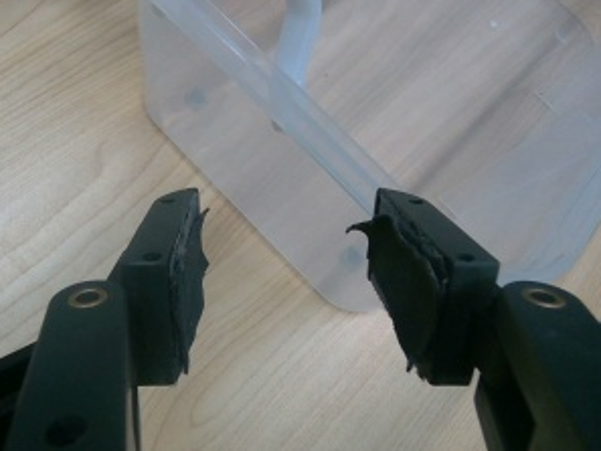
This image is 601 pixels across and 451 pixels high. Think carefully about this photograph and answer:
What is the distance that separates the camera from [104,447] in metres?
0.046

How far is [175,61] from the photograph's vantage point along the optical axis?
0.171 meters

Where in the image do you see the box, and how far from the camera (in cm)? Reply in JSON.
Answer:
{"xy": [312, 178], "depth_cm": 16.6}

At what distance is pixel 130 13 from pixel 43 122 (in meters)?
0.084

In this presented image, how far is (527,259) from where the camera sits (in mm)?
149

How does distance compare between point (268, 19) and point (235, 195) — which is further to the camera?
point (268, 19)

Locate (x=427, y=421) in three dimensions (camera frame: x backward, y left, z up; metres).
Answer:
(-0.218, -0.061, -0.095)

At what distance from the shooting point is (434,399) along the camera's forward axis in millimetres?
223

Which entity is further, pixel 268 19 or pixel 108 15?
pixel 268 19

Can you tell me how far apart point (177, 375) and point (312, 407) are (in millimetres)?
136

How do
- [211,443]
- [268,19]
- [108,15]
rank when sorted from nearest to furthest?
[211,443]
[108,15]
[268,19]

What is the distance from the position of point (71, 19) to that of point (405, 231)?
0.229m

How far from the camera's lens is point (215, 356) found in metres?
0.196

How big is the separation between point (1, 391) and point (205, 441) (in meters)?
0.138

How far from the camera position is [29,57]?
0.214 m

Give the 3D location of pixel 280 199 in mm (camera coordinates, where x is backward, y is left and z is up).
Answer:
(-190, 9, 11)

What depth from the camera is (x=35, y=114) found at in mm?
206

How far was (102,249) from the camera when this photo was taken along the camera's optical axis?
19.5cm
